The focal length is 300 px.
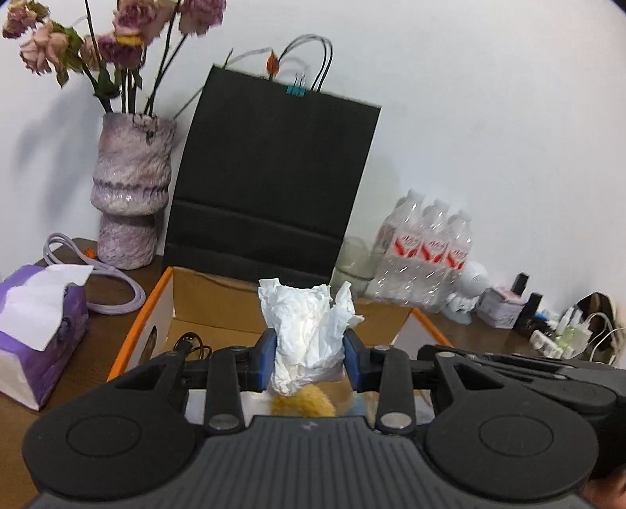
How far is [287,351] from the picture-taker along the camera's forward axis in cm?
13.3

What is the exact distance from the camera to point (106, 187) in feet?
1.133

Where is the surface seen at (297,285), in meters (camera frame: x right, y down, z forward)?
(-0.023, 0.047, 0.449)

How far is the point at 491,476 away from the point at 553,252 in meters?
0.943

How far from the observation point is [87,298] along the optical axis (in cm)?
30.9

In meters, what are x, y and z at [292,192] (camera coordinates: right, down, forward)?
(-0.029, -0.087, 0.408)

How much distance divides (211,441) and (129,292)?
15.19 inches

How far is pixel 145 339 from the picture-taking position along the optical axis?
8.63 inches

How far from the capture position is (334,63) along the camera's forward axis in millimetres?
445

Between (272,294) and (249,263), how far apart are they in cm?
27.3

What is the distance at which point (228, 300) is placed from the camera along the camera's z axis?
343mm

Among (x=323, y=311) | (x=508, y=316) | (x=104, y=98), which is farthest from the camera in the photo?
(x=508, y=316)

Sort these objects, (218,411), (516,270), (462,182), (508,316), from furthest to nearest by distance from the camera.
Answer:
(516,270) → (508,316) → (462,182) → (218,411)

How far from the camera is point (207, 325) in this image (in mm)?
350

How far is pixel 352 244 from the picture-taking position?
0.558 meters

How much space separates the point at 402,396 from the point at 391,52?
57.6 centimetres

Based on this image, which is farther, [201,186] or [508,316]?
[508,316]

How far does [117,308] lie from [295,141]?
12.81 inches

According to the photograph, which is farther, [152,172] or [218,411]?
[152,172]

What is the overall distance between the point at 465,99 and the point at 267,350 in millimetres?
625

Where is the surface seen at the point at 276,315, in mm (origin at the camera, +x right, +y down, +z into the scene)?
(-19, 32, 150)

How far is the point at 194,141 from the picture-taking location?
36.3 cm
